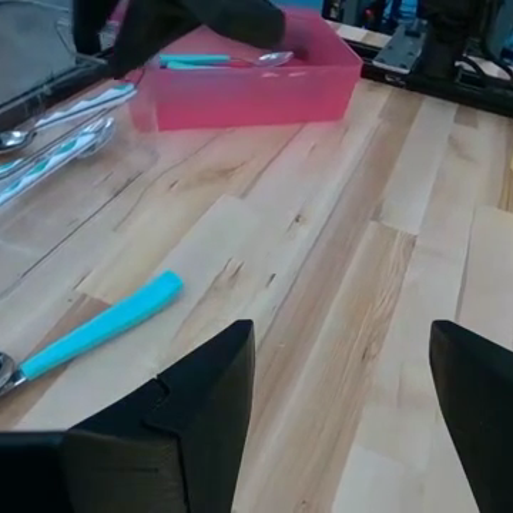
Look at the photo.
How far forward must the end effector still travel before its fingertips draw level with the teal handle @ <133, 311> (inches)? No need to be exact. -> ~7 in
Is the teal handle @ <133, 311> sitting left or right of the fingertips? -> left
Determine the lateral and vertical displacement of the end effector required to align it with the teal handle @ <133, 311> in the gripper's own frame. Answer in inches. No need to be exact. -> 5 in to the left; 3 in down
